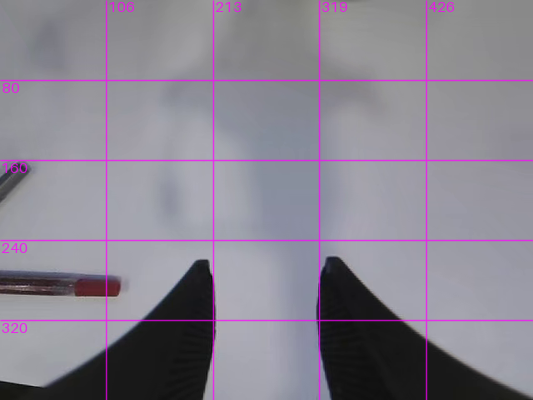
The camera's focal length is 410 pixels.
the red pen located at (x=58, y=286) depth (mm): 332
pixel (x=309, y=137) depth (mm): 355
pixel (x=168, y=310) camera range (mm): 88
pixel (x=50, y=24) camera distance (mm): 339
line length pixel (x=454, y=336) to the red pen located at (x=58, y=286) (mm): 340
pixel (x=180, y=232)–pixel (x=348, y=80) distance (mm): 195
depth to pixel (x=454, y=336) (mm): 365
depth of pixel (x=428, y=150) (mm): 361
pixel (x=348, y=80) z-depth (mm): 356
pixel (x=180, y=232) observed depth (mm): 348
